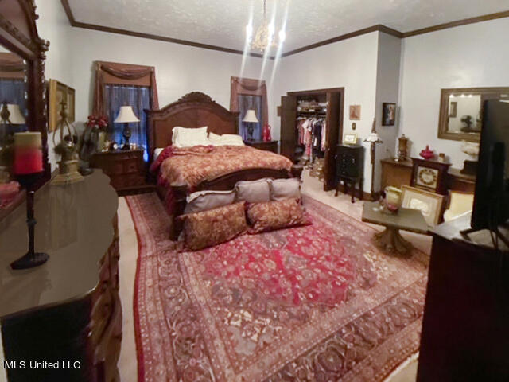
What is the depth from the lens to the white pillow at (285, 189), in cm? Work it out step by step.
Opposite edges: (270, 188), (300, 188)
Real size across the view ≈ 36.3 cm
Apparent size = 300 - 270 = 30 px
Focal length ≈ 290 px
Distance from the camera = focal length × real size / apparent size = 290 × 36.3 / 30 = 350.9 cm
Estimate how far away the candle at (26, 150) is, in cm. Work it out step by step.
Opposite edges: (28, 131), (28, 175)
Real size across the view ≈ 14.8 cm
Apparent size = 175 - 131 = 44 px
Distance from the camera = focal length × real size / apparent size = 290 × 14.8 / 44 = 97.5 cm
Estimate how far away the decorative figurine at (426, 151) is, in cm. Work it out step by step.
Opposite edges: (423, 148), (433, 159)
Real size across the view ≈ 21.4 cm
Apparent size = √((433 - 423)² + (159 - 148)²) = 15 px
Distance from the camera = focal length × real size / apparent size = 290 × 21.4 / 15 = 413.7 cm
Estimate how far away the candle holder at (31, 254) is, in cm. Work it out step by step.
Opposite edges: (30, 174), (30, 269)
Real size across the view ≈ 31.0 cm
Apparent size = 269 - 174 = 95 px
Distance from the camera = focal length × real size / apparent size = 290 × 31.0 / 95 = 94.6 cm
